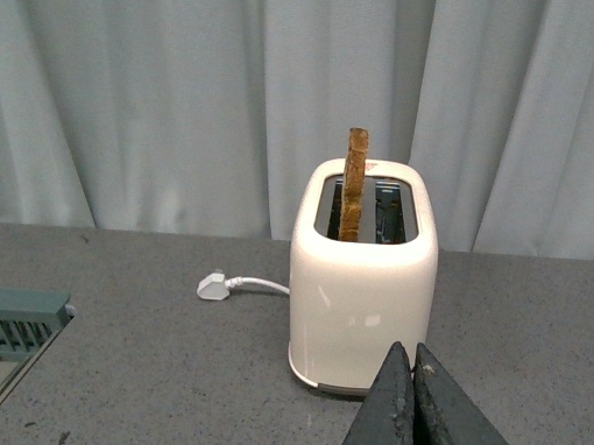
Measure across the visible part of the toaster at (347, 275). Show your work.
True span ~ 12.0 cm
Endpoints: (290, 274), (435, 279)
Span in pixels = sqrt((435 - 290)**2 + (279 - 274)**2) = 145 px
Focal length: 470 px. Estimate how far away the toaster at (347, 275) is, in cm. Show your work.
Depth = focal length * true span / span in pixels = 470 * 12.0 / 145 = 38.9 cm
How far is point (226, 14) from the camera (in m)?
0.539
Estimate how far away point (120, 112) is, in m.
0.612
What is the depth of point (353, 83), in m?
0.567
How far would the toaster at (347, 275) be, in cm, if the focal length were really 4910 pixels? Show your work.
Depth = focal length * true span / span in pixels = 4910 * 12.0 / 145 = 406.3 cm
